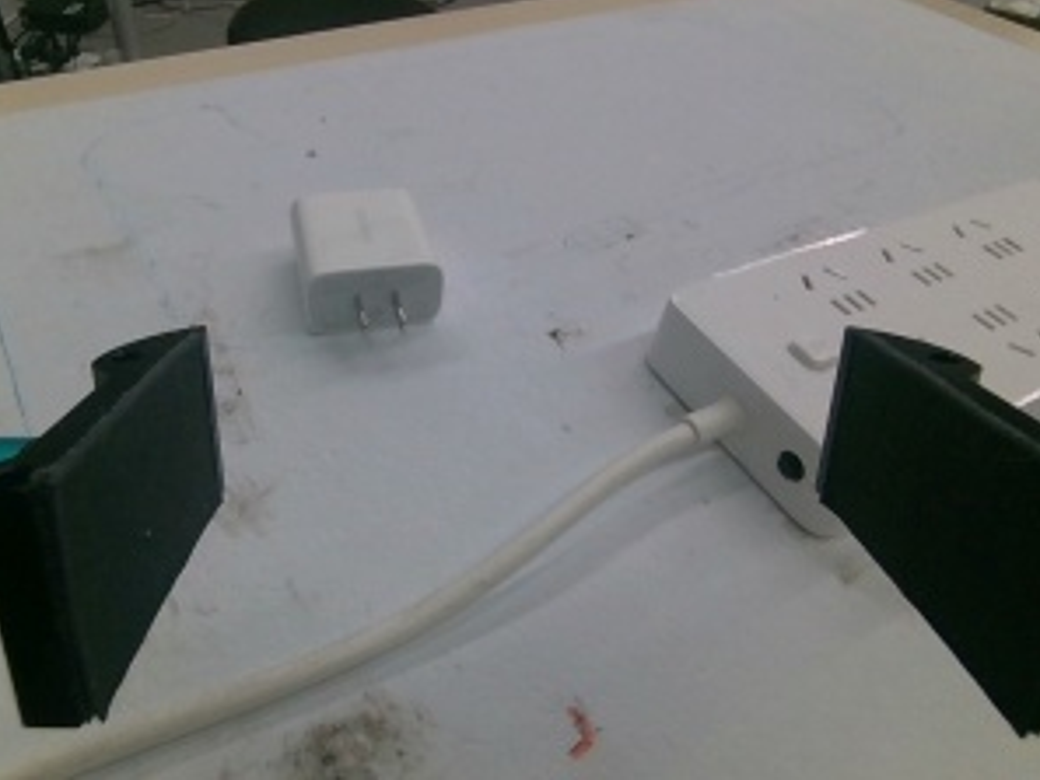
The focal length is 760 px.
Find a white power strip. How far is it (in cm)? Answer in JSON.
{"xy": [1010, 278], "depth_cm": 27.4}
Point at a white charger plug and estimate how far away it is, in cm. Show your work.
Location: (365, 264)
Opposite edges: (298, 266), (430, 254)
Apparent size = sqrt((430 - 298)^2 + (266 - 254)^2) = 133 px
Real size ≈ 4.4 cm
Distance from the camera = focal length * real size / apparent size = 760 * 4.4 / 133 = 25.1 cm
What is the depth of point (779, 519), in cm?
22.2
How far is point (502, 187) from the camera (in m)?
0.344
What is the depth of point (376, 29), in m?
0.474
